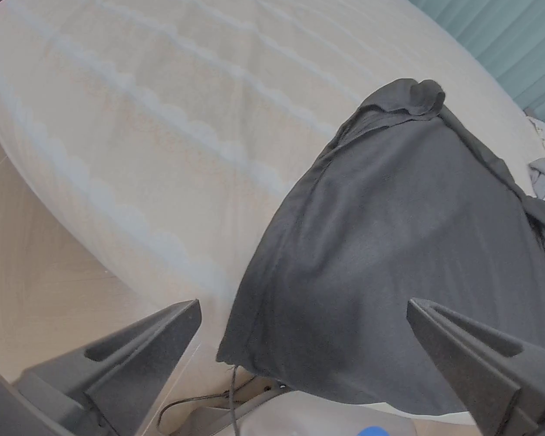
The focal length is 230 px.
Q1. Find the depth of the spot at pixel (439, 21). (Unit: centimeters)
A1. about 82.2 cm

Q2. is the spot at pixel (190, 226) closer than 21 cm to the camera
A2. yes

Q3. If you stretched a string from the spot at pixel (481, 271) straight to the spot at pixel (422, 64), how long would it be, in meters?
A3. about 0.395 m

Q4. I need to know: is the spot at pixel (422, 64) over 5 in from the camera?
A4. yes

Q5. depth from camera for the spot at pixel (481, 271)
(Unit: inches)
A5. about 7.3 in

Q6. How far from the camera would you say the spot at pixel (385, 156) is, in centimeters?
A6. about 19.2 cm

